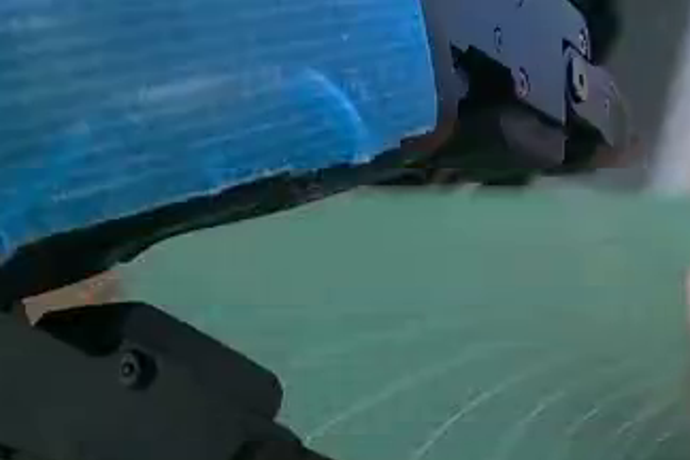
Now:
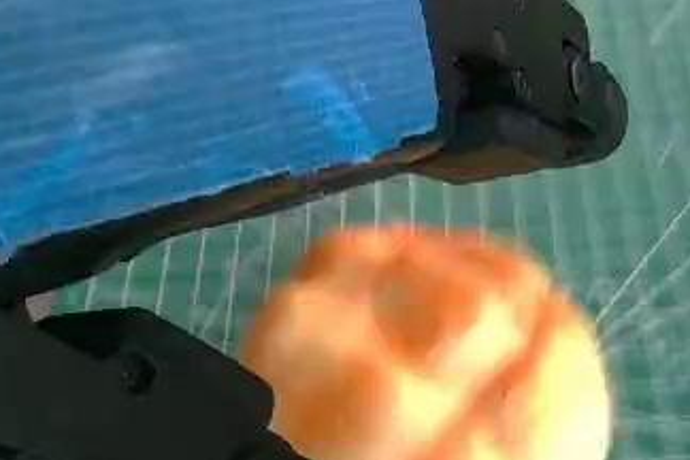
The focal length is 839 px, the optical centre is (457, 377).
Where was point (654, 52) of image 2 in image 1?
out of view
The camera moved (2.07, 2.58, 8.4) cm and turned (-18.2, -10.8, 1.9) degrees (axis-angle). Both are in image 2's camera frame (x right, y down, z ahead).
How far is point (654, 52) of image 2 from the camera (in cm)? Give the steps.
Same point in image 1: out of view, so can't triangulate
Depth ~ 24.5 cm
